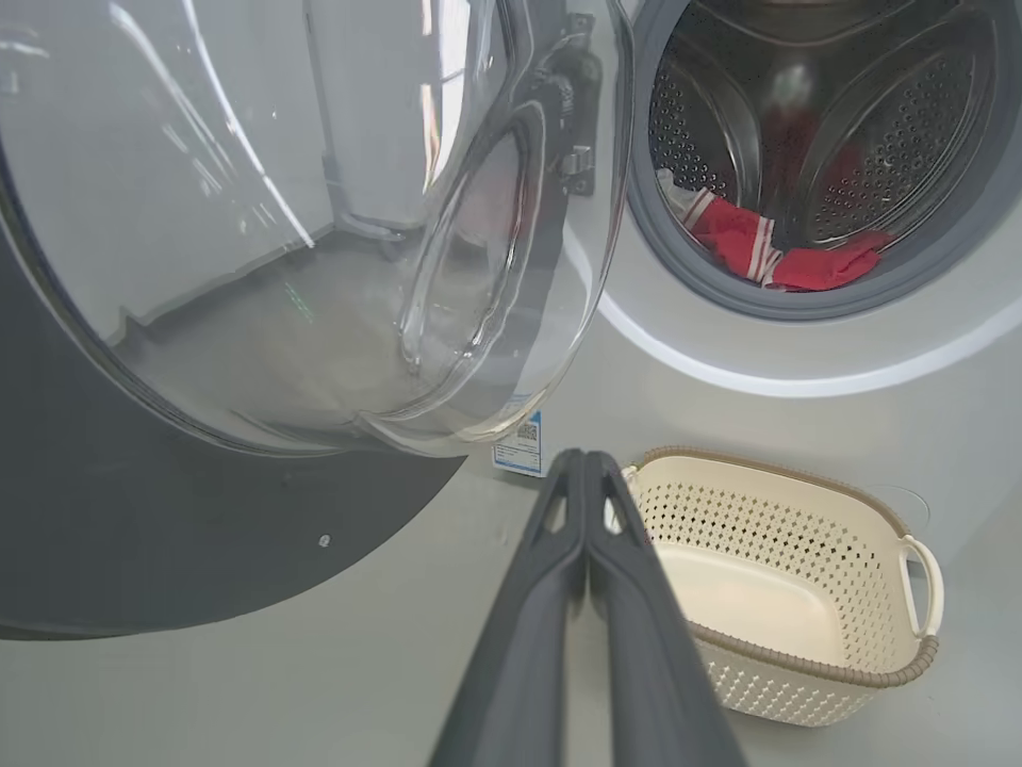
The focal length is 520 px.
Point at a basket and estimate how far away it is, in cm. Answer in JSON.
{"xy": [781, 547], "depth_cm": 59.9}
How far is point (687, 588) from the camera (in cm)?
58.8
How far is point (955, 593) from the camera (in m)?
0.619
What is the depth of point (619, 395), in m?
0.570
